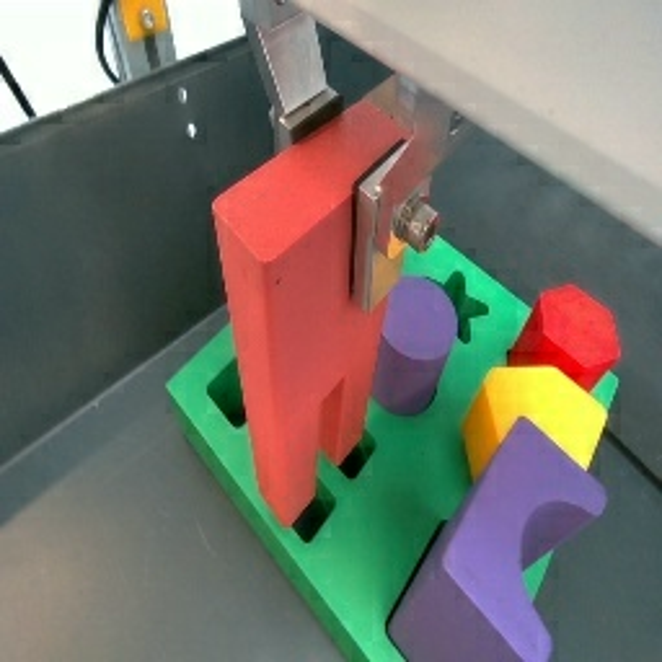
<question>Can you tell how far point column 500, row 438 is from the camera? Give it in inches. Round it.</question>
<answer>Roughly 8 in from the viewpoint.</answer>
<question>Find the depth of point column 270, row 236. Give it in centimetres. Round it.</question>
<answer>Around 11 cm.</answer>
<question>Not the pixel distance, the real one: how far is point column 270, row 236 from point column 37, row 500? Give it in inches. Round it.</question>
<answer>Around 11 in, point to point.</answer>
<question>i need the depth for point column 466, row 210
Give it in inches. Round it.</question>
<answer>The camera is 15 in from point column 466, row 210.</answer>
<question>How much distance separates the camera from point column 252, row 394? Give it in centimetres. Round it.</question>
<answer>About 15 cm from the camera.</answer>
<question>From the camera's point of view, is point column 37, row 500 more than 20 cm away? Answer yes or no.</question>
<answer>Yes.</answer>
